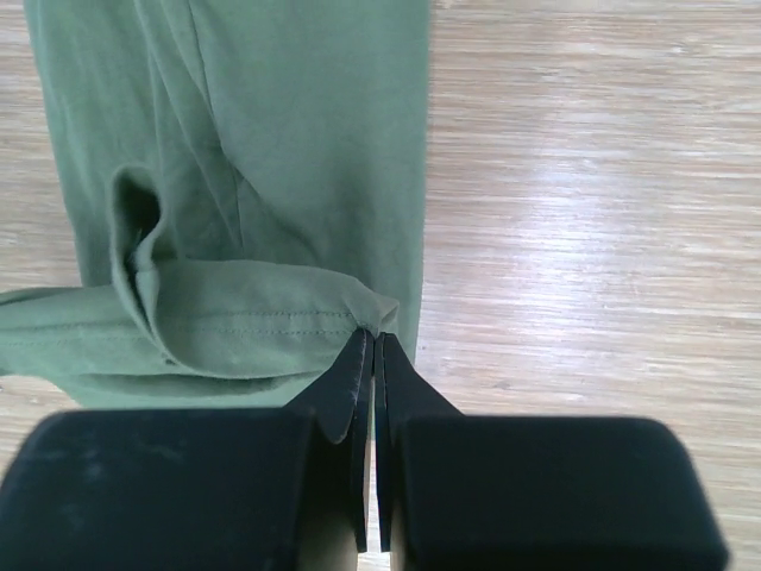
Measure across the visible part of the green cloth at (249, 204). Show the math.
True size ≈ 19.3 cm
Opposite edges: (65, 204), (423, 204)
Size in the image = 423 - 65 = 358 px
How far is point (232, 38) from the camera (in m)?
0.209
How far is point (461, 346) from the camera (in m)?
0.259
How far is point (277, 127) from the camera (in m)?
0.218
